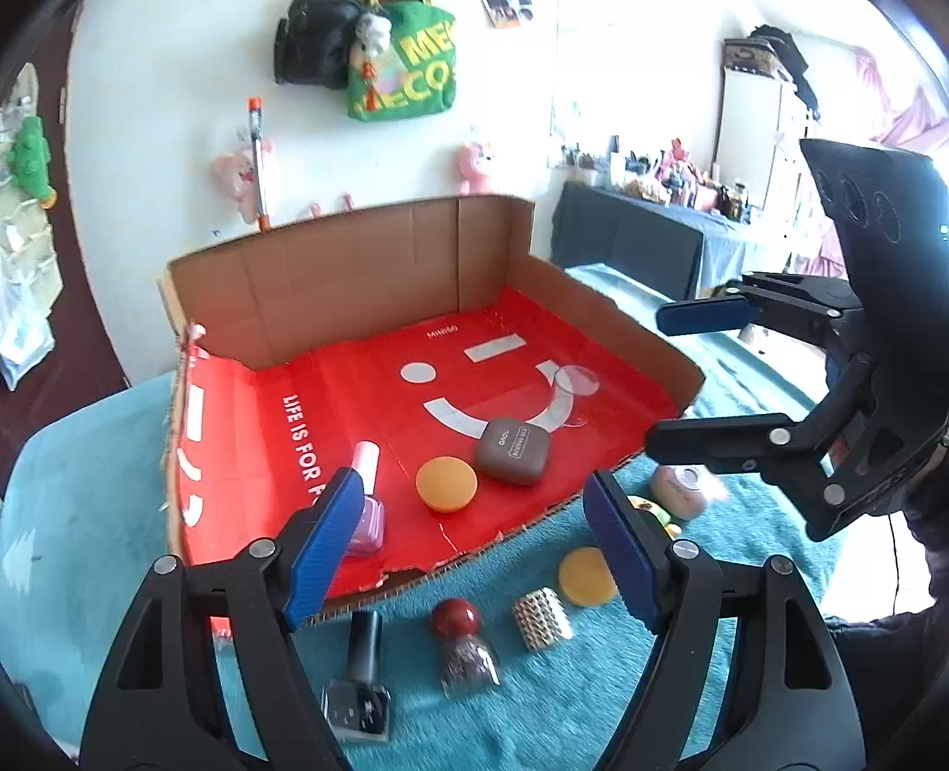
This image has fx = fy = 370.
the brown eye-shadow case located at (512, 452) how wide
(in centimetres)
I'd put it at 4.8 centimetres.
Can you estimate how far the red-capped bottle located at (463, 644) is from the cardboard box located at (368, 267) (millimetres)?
Just about 312 millimetres.
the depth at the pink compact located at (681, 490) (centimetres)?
I'd estimate 21.1 centimetres.
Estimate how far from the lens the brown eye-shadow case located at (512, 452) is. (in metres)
Approximately 0.237 metres.
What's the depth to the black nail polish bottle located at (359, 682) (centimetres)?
12.2 centimetres.
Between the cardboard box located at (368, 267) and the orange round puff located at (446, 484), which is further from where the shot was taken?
The cardboard box, I'd say.
